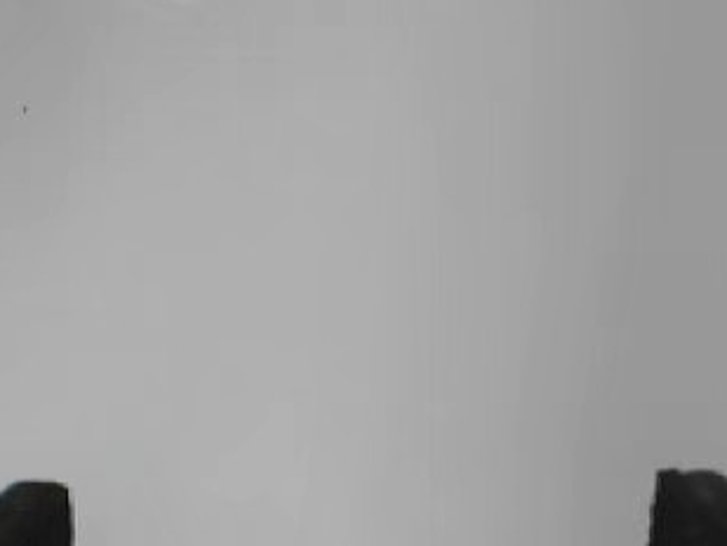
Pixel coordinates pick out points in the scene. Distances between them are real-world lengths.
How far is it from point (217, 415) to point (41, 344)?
0.065 m

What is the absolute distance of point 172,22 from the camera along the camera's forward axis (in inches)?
16.21

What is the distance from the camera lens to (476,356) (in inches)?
15.03

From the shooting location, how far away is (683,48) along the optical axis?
1.316ft

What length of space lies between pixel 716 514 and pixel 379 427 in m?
0.277

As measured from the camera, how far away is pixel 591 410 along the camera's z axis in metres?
0.376

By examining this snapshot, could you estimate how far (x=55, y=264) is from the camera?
0.395 m

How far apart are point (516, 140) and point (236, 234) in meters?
0.101

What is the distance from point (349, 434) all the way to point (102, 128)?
137 millimetres

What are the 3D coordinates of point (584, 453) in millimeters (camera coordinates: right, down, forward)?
(72, 59, 374)

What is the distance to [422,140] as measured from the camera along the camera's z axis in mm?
398

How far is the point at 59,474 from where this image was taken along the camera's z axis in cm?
38.0

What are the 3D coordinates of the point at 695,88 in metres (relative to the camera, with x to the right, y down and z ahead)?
(0.113, -0.063, 0.398)

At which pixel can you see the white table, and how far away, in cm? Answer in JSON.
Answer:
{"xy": [558, 224], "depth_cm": 39.0}

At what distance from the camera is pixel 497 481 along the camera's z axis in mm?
373
